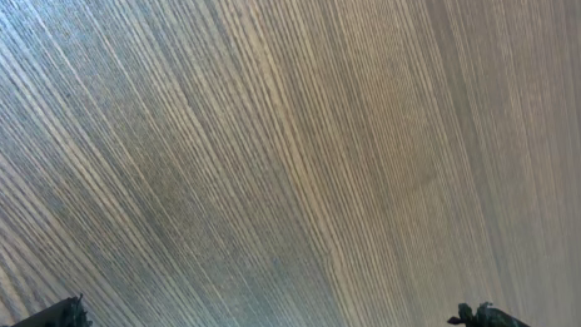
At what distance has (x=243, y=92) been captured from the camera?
0.626ft

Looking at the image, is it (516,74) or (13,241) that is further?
(516,74)

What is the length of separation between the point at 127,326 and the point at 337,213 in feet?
0.397

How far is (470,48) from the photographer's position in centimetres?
26.8

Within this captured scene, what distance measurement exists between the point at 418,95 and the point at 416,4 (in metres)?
0.052

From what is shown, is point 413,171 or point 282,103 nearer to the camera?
point 282,103

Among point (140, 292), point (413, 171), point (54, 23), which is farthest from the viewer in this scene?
point (413, 171)

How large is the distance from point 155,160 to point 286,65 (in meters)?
0.077

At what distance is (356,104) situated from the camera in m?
0.226

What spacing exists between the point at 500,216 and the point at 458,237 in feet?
0.162

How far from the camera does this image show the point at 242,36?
0.187 meters

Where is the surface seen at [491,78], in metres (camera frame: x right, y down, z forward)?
(0.139, -0.059, 0.284)

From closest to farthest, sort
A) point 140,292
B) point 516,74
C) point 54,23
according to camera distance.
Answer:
1. point 54,23
2. point 140,292
3. point 516,74

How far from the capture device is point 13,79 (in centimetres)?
14.4

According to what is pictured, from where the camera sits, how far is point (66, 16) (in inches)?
5.92

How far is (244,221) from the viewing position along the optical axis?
0.200m

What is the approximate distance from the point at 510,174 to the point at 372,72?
0.530ft

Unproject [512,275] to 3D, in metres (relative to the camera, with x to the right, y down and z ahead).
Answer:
(0.187, 0.094, 0.338)

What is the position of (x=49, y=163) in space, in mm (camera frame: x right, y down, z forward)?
(-92, 0, 154)

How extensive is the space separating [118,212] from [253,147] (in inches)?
2.66

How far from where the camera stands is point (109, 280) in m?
0.170

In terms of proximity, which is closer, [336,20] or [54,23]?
[54,23]

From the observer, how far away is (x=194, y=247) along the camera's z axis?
0.618 ft
